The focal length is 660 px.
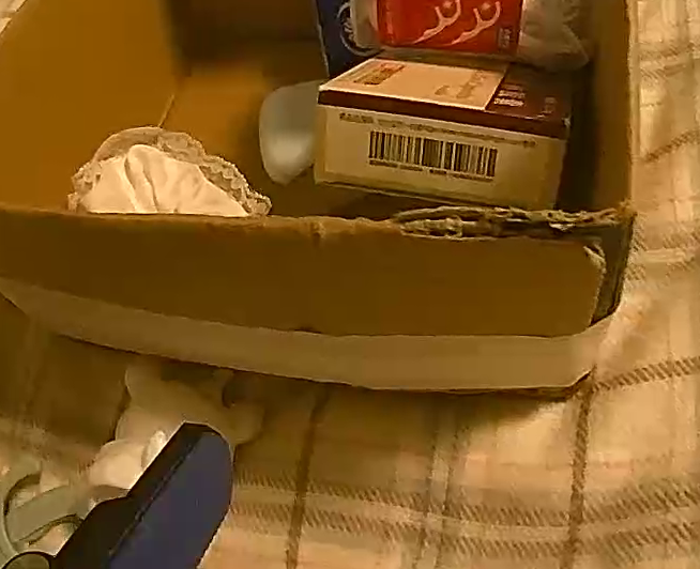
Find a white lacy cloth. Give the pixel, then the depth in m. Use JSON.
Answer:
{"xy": [164, 183], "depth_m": 0.256}

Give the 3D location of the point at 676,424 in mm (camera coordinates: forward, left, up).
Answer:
(187, -101, -46)

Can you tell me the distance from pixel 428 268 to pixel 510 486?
0.324 feet

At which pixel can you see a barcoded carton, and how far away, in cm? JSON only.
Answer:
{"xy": [442, 140], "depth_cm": 18.0}

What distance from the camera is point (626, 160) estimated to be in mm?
128

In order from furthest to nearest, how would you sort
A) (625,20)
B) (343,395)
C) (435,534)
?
(343,395)
(435,534)
(625,20)

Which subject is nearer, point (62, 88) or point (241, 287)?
point (241, 287)

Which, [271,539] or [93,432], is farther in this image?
[93,432]

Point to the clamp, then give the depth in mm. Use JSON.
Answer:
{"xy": [25, 520], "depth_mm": 218}

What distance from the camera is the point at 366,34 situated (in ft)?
0.74

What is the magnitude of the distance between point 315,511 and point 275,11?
0.23 meters

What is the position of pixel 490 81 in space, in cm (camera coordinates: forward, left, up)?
(20.1, -4.4, 6.5)

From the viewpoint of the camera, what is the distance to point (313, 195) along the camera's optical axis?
0.873ft

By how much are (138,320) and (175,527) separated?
11.9 cm

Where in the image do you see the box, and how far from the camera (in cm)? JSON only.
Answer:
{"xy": [282, 268], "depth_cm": 15.2}

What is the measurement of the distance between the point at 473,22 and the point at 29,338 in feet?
0.72

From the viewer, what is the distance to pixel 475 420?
0.711ft

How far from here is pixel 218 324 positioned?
0.619 ft

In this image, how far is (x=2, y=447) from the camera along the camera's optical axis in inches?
9.48

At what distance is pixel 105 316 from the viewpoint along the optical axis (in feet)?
0.69

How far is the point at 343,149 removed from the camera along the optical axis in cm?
19.3
